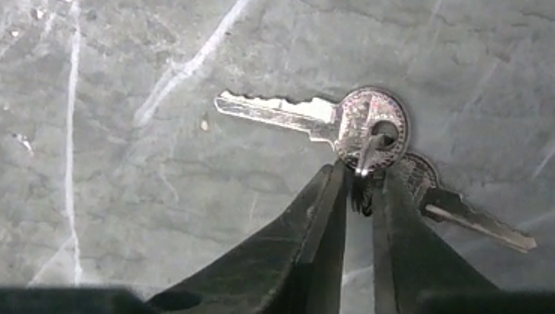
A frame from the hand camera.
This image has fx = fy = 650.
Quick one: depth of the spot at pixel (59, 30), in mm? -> 156 millimetres
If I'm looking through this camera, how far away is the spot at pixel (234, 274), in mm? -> 87 millimetres
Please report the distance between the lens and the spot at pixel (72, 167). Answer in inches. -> 6.7 inches
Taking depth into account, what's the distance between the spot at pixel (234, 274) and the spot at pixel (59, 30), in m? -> 0.093 metres
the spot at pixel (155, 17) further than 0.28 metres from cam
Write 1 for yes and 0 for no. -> 0
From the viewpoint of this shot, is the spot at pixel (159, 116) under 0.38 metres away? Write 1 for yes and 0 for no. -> 1
